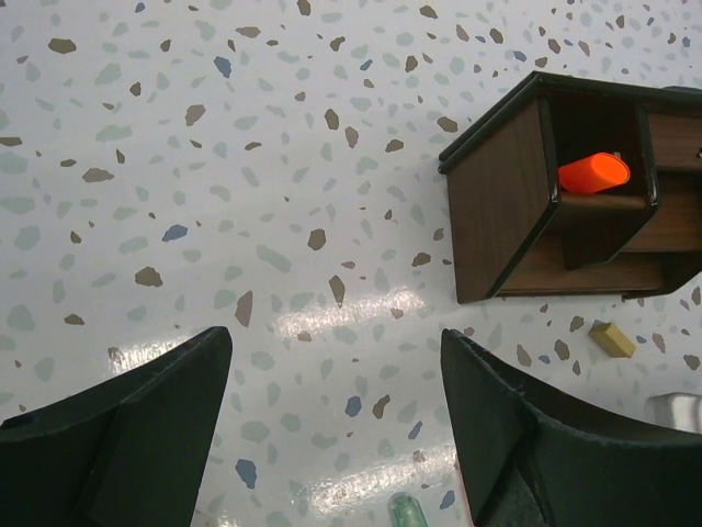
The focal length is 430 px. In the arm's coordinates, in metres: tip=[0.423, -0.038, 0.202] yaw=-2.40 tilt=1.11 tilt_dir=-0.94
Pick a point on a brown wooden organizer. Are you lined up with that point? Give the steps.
Brown wooden organizer: pixel (530, 238)
Going straight down, the gripper lands at: (292, 361)
Error right in the picture ≈ 0.143 m
Error up in the picture ≈ 0.074 m
Picture right, in the arm's axes = (cos(yaw), sin(yaw)) = (cos(-2.40), sin(-2.40)) = (-0.737, -0.675)
Picture up, in the arm's axes = (-sin(yaw), cos(yaw)) = (0.675, -0.737)
Move = error right × picture right + error up × picture up = 0.143 × (-0.737, -0.675) + 0.074 × (0.675, -0.737) = (-0.055, -0.151) m
Goal = tip + move = (0.423, -0.038) + (-0.055, -0.151) = (0.368, -0.189) m
Length of the move = √((-0.055)² + (-0.151)²) = 0.161 m
Lined up (within 0.02 m)? 0.161 ≥ 0.02, so no
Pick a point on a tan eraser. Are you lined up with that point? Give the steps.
Tan eraser: pixel (610, 339)
Going straight down, the gripper lands at: (292, 361)
Error right in the picture ≈ 0.277 m
Error up in the picture ≈ 0.020 m
Picture right, in the arm's axes = (cos(yaw), sin(yaw)) = (cos(-2.40), sin(-2.40)) = (-0.737, -0.675)
Picture up, in the arm's axes = (-sin(yaw), cos(yaw)) = (0.675, -0.737)
Move = error right × picture right + error up × picture up = 0.277 × (-0.737, -0.675) + 0.020 × (0.675, -0.737) = (-0.191, -0.202) m
Goal = tip + move = (0.423, -0.038) + (-0.191, -0.202) = (0.232, -0.240) m
Length of the move = √((-0.191)² + (-0.202)²) = 0.278 m
Lined up (within 0.02 m)? 0.278 ≥ 0.02, so no
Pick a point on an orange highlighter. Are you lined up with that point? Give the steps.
Orange highlighter: pixel (598, 172)
Going straight down, the gripper lands at: (292, 361)
Error right in the picture ≈ 0.158 m
Error up in the picture ≈ 0.100 m
Picture right, in the arm's axes = (cos(yaw), sin(yaw)) = (cos(-2.40), sin(-2.40)) = (-0.737, -0.675)
Picture up, in the arm's axes = (-sin(yaw), cos(yaw)) = (0.675, -0.737)
Move = error right × picture right + error up × picture up = 0.158 × (-0.737, -0.675) + 0.100 × (0.675, -0.737) = (-0.049, -0.180) m
Goal = tip + move = (0.423, -0.038) + (-0.049, -0.180) = (0.374, -0.218) m
Length of the move = √((-0.049)² + (-0.180)²) = 0.187 m
Lined up (within 0.02 m)? 0.187 ≥ 0.02, so no
